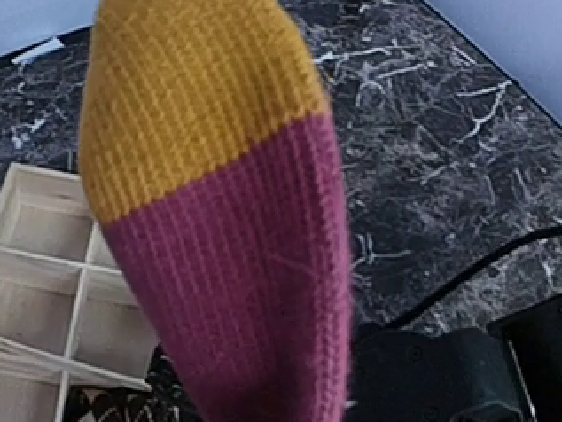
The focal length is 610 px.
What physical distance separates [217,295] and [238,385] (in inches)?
0.53

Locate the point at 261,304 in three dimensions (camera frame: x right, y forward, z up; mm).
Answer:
(-3, 80, -12)

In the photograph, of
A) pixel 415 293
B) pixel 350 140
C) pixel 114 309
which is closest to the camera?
pixel 114 309

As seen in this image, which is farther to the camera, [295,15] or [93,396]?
[295,15]

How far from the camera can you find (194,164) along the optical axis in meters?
0.080

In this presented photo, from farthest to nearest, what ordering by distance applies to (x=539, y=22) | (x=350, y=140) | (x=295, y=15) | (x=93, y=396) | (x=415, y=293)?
(x=539, y=22), (x=295, y=15), (x=350, y=140), (x=415, y=293), (x=93, y=396)

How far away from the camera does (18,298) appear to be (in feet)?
1.458

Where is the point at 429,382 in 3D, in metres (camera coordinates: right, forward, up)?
(0.060, 0.237, -0.070)

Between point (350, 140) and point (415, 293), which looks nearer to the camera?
point (415, 293)

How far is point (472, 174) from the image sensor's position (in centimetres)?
67.1

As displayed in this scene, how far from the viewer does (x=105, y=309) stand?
46.8 cm

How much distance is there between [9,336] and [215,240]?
408mm

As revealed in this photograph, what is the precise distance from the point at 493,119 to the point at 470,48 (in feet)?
0.458

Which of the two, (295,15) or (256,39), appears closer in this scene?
(256,39)

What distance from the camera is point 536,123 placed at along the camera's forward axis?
2.501ft

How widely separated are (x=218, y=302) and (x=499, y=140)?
70.3 centimetres

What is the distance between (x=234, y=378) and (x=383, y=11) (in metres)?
0.800

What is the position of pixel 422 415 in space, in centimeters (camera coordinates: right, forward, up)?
(5.7, 23.3, -8.3)

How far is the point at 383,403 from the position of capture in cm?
24.2

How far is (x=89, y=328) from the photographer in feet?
1.493

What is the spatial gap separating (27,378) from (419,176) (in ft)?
1.445

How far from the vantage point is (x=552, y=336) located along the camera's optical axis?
279 mm

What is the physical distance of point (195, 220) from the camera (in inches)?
3.20
